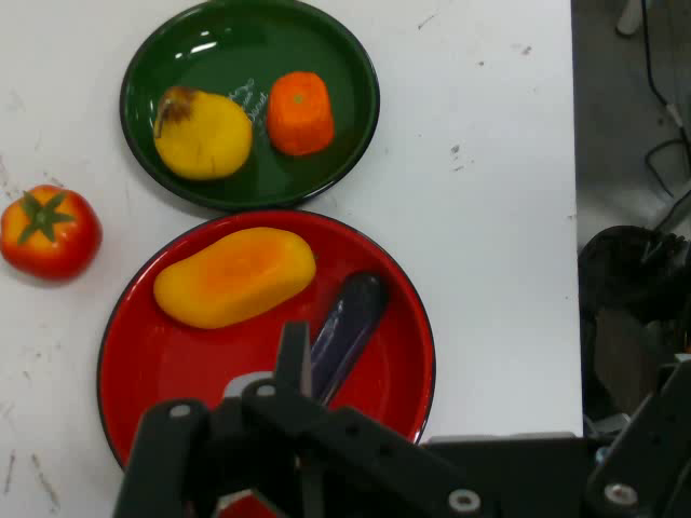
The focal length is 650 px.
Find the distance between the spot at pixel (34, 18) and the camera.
Estimated at 0.613 m.
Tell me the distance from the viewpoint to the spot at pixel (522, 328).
The depth is 0.520 m.
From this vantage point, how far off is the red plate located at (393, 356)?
Maybe 0.501 m.
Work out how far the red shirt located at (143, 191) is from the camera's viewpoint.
No red shirt in view, so I can't say.
